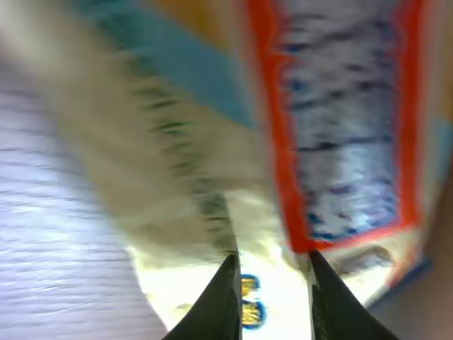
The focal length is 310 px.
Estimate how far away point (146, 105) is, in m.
0.092
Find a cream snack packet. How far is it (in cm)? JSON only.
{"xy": [127, 60], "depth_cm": 8.5}
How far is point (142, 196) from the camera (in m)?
0.104
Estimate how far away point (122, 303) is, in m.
0.121
